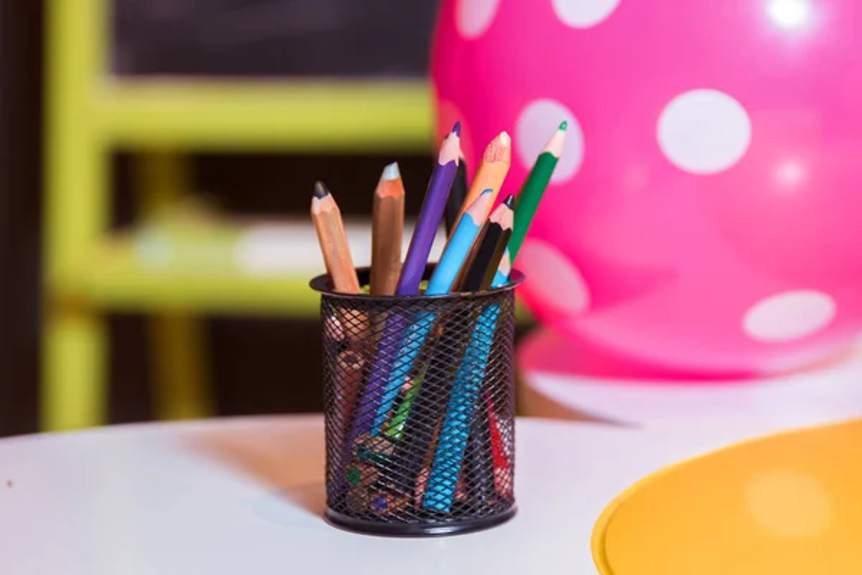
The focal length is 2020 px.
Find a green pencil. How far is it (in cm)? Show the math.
Location: (535, 189)
Endpoints: (510, 259), (563, 122)
Apparent size = sqrt((563 - 510)**2 + (259 - 122)**2) = 147 px
Actual size ~ 6.1 cm
Distance from the camera = focal length * actual size / apparent size = 2020 * 6.1 / 147 = 83.8 cm
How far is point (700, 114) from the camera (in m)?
0.973
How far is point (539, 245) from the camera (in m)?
1.047
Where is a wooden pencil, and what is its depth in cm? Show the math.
Location: (408, 283)
Endpoints: (357, 436), (457, 122)
Apparent size = sqrt((457 - 357)**2 + (436 - 122)**2) = 330 px
Actual size ~ 13.0 cm
Distance from the camera = focal length * actual size / apparent size = 2020 * 13.0 / 330 = 79.6 cm
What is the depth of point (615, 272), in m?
1.031
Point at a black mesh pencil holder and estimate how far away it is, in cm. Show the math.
Location: (418, 411)
Endpoints: (421, 535), (427, 270)
Apparent size = sqrt((427 - 421)**2 + (535 - 270)**2) = 265 px
Actual size ~ 10.6 cm
Distance from the camera = focal length * actual size / apparent size = 2020 * 10.6 / 265 = 80.8 cm
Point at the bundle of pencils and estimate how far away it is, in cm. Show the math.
Location: (427, 332)
Endpoints: (395, 511), (459, 125)
Apparent size = sqrt((459 - 395)**2 + (511 - 125)**2) = 391 px
Actual size ~ 15.6 cm
Distance from the camera = focal length * actual size / apparent size = 2020 * 15.6 / 391 = 80.6 cm
